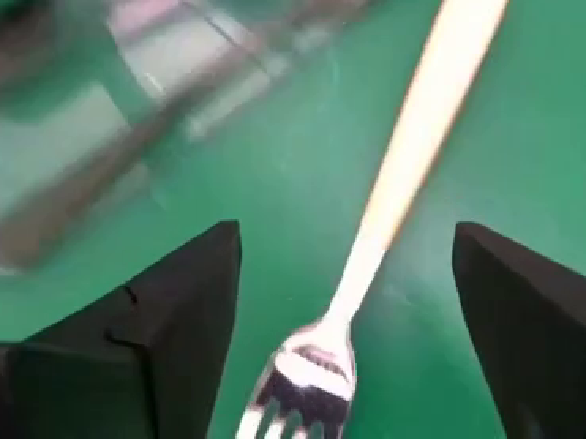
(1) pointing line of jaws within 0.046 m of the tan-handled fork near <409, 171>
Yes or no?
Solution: yes
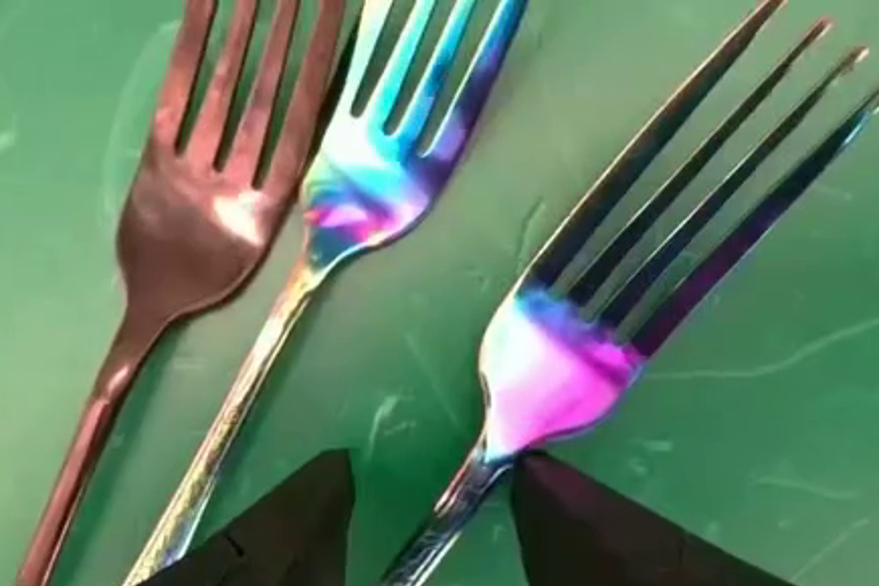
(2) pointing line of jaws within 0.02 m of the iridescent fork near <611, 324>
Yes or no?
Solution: no
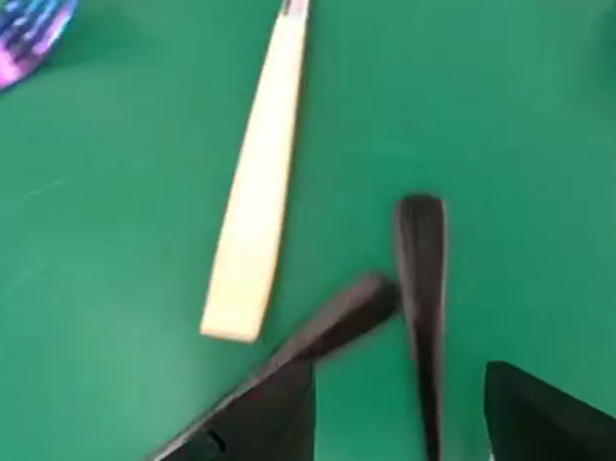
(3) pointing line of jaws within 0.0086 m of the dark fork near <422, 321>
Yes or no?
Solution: no
